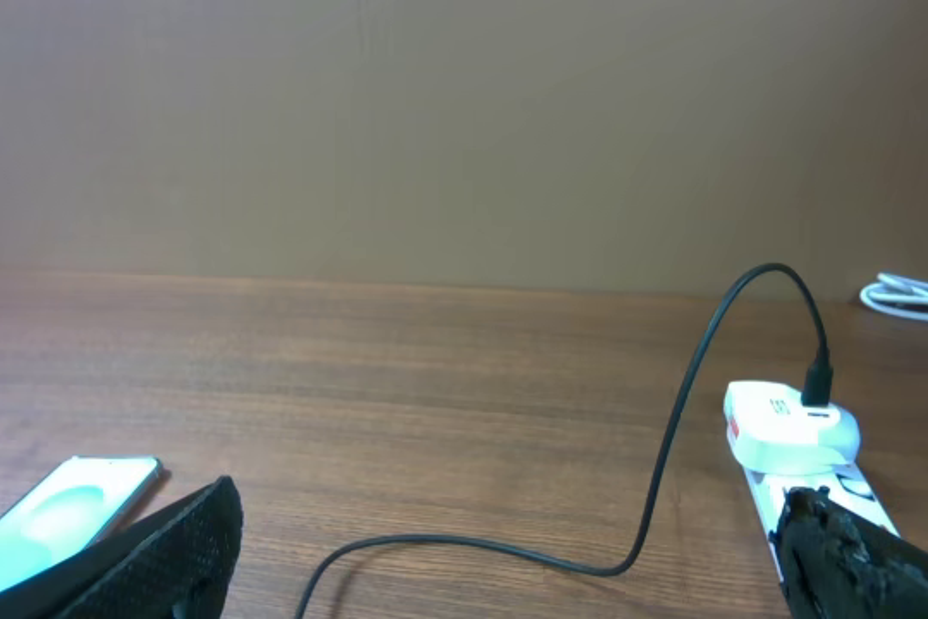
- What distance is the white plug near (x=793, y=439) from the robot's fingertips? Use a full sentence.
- The white plug near (x=793, y=439) is located 11.3 inches from the end effector's fingertips.
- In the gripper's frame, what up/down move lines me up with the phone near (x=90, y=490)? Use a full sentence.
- The TCP, moving up or down in gripper coordinates to center on the phone near (x=90, y=490), needs to go 6.9 inches down.
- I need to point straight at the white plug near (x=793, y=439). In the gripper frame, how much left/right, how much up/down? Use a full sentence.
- The alignment correction needed for the white plug near (x=793, y=439) in the gripper's frame is 6.5 inches right and 5.2 inches down.
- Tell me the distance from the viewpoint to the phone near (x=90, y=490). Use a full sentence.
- The distance between the lens and the phone near (x=90, y=490) is 13.5 inches.
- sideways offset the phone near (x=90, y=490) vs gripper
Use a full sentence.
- I need to move sideways to line up with the phone near (x=90, y=490), and the move is 10.3 inches left.
